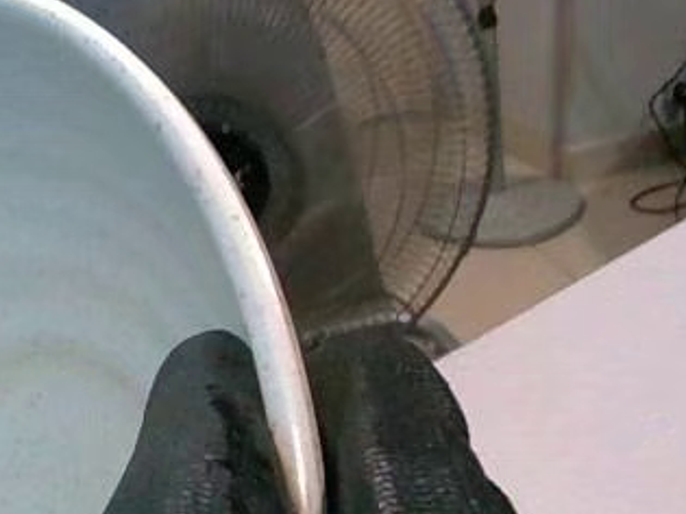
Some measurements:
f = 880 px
Pixel (608,475) to pixel (162,38), how far? (Unit: millimeters)
Answer: ~417 mm
Is pixel (608,475) nearer to the point the photo was taken from than pixel (162,38)? True or false?
Answer: true
I need to know which is nearer the camera, pixel (456,212) or pixel (371,382).
Answer: pixel (371,382)
